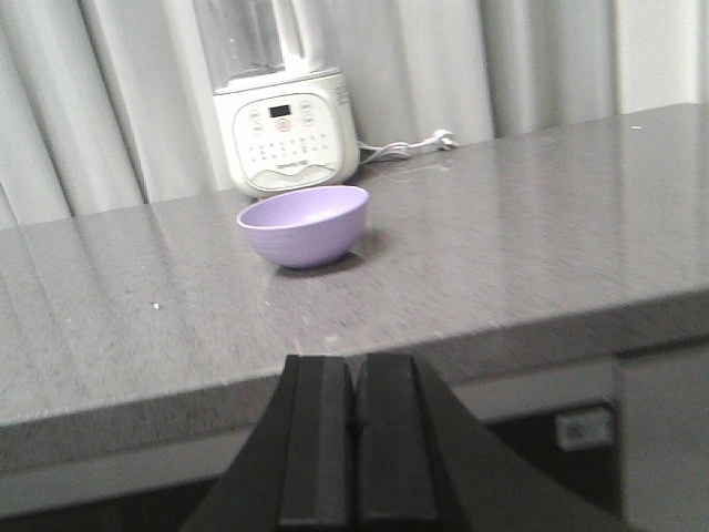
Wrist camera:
Depth reading at the surface at (x=100, y=324)? Tell me briefly. Roughly 20.1 inches from the viewpoint.
From the surface at (x=701, y=92), how far is the surface at (x=100, y=324)? Tell me briefly. Somewhere around 40.5 inches.
What distance is the surface at (x=125, y=81) from the camera at? Tell me briefly. Close to 36.3 inches.
